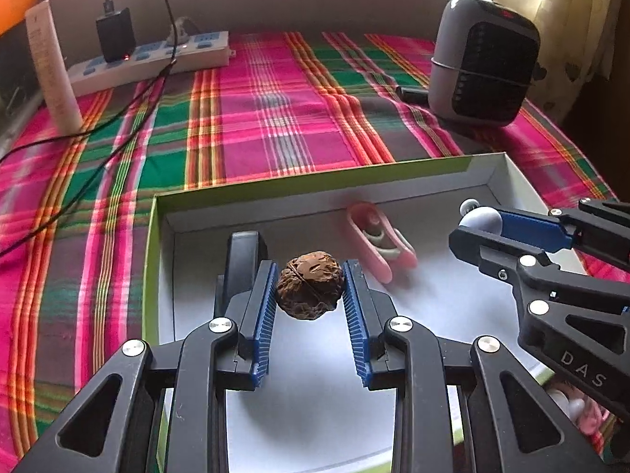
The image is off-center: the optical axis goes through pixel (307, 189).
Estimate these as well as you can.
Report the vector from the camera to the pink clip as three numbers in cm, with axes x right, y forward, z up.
(3.5, 16.0, -1.9)
